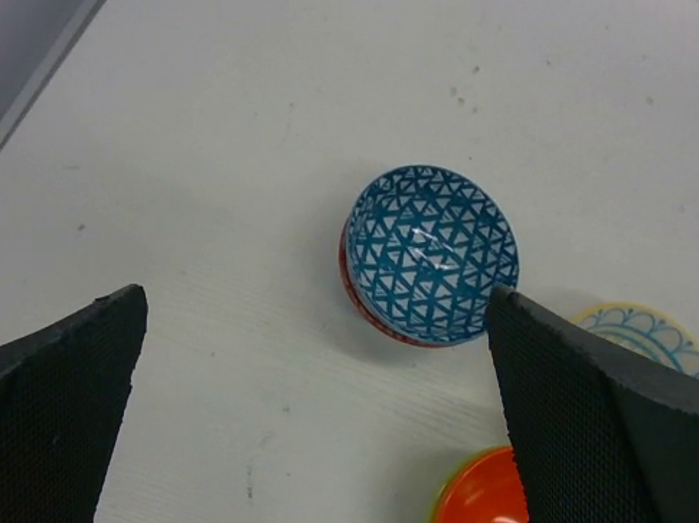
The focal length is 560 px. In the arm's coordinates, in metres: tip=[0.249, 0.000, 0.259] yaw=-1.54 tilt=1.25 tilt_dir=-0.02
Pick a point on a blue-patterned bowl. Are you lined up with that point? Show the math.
Blue-patterned bowl: at (428, 244)
Spot straight below the gripper: (275, 413)
Gap right in the image ~ 0.104 m
Gap up in the image ~ 0.115 m
Image right, in the arm's axes = (cos(yaw), sin(yaw)) = (cos(-1.54), sin(-1.54)) = (0.031, -1.000)
Image up, in the arm's axes = (-sin(yaw), cos(yaw)) = (1.000, 0.031)
Move = gap right * image right + gap up * image up = 0.104 * (0.031, -1.000) + 0.115 * (1.000, 0.031) = (0.118, -0.100) m
New position = tip + move = (0.249, 0.000) + (0.118, -0.100) = (0.367, -0.100) m
Distance to move = sqrt(0.118**2 + (-0.100)**2) = 0.155 m
Lined up (within 0.02 m)? 0.155 >= 0.02, so no
